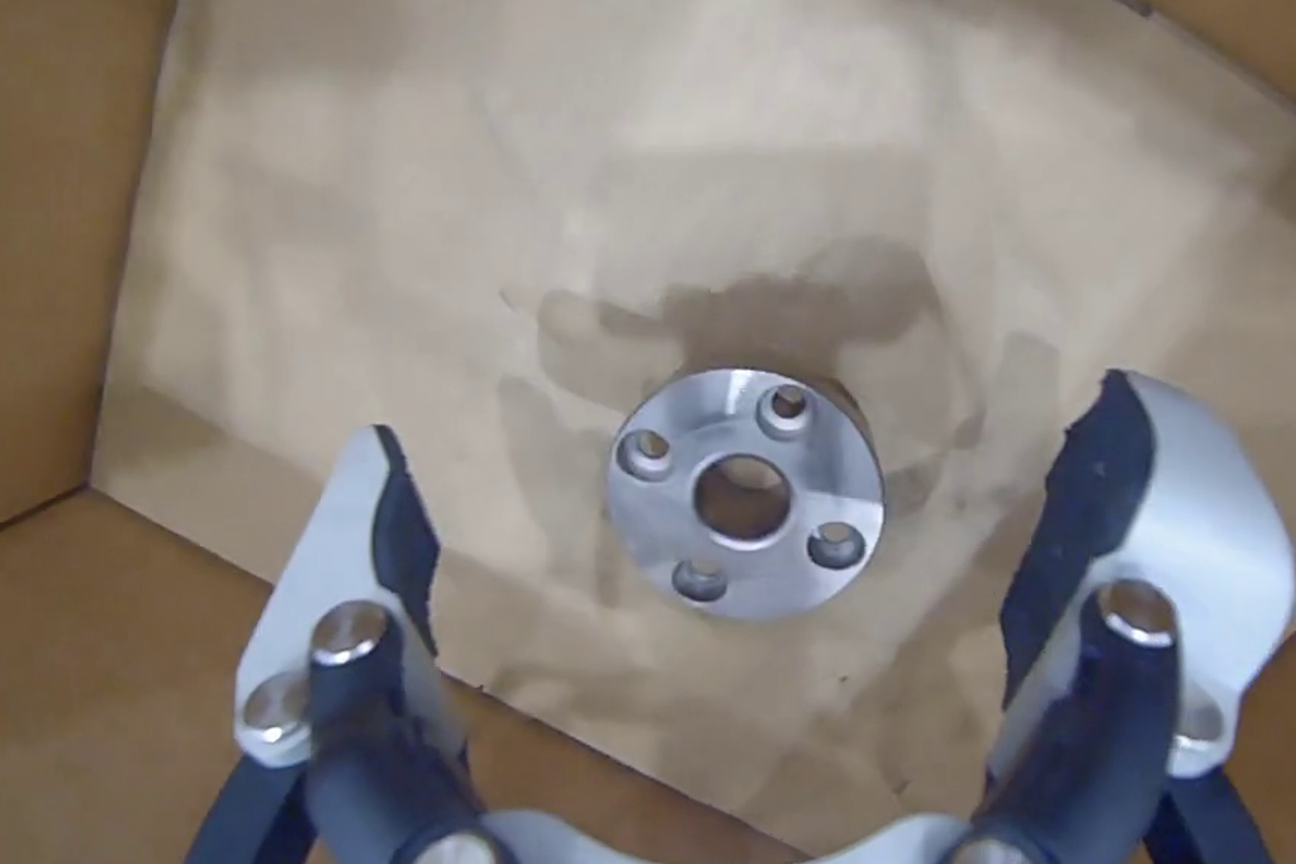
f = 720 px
**Question:** how wide the flange at column 741, row 483 is, in cm?
**Answer:** The real-world width of the flange at column 741, row 483 is close to 5.4 cm.

**Question:** How much distance separates the camera from the flange at column 741, row 483, in cm?
**Answer:** The distance from the camera to the flange at column 741, row 483 is 14.7 cm.

